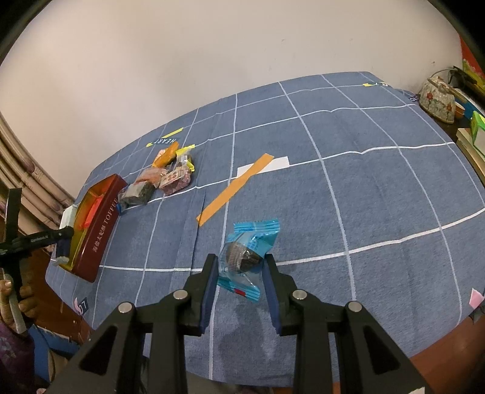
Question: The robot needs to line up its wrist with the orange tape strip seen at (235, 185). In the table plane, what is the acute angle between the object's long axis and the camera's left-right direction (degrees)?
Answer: 41°

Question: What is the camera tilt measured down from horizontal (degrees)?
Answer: 46°

